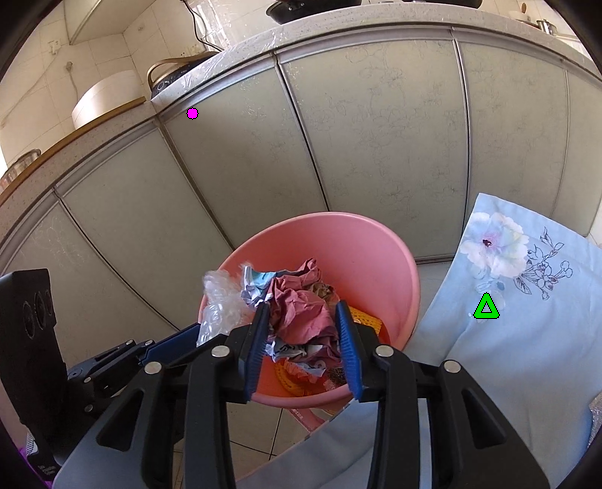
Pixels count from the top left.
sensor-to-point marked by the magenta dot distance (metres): 0.482
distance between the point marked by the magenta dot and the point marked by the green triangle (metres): 0.681
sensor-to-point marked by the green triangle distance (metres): 0.139
